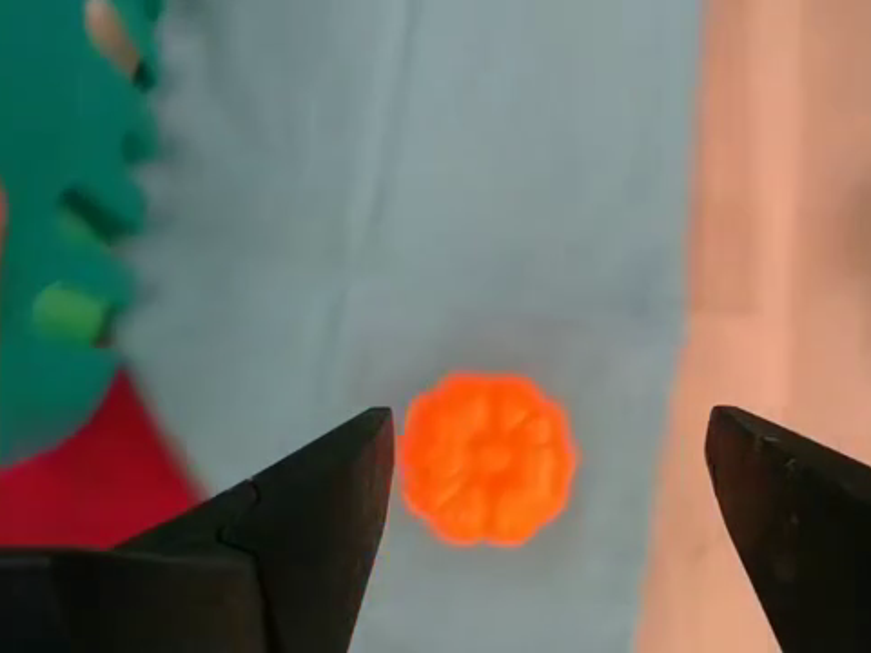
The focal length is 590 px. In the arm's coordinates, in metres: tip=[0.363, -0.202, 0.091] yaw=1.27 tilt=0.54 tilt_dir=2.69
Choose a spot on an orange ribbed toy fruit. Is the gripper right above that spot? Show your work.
Orange ribbed toy fruit: at (487, 456)
Where the gripper would land: (502, 439)
Error right in the picture ≈ -0.005 m
Error up in the picture ≈ -0.005 m
Picture right, in the arm's axes = (cos(yaw), sin(yaw)) = (cos(1.27), sin(1.27)) = (0.296, 0.955)
Picture up, in the arm's axes = (-sin(yaw), cos(yaw)) = (-0.955, 0.296)
Move = error right * picture right + error up * picture up = -0.005 * (0.296, 0.955) + (-0.005) * (-0.955, 0.296) = (0.003, -0.006) m
New position = tip + move = (0.363, -0.202) + (0.003, -0.006) = (0.366, -0.208) m
Distance to move = sqrt(0.003^2 + (-0.006)^2) = 0.007 m
Lined up (within 0.02 m)? 0.007 < 0.02, so yes
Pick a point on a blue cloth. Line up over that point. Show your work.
Blue cloth: at (418, 178)
Where the gripper would land: (502, 439)
Error right in the picture ≈ -0.026 m
Error up in the picture ≈ 0.090 m
Picture right, in the arm's axes = (cos(yaw), sin(yaw)) = (cos(1.27), sin(1.27)) = (0.296, 0.955)
Picture up, in the arm's axes = (-sin(yaw), cos(yaw)) = (-0.955, 0.296)
Move = error right * picture right + error up * picture up = -0.026 * (0.296, 0.955) + 0.090 * (-0.955, 0.296) = (-0.094, 0.002) m
New position = tip + move = (0.363, -0.202) + (-0.094, 0.002) = (0.269, -0.200) m
Distance to move = sqrt((-0.094)^2 + 0.002^2) = 0.094 m
Already lined up (within 0.02 m)? 0.094 >= 0.02, so no
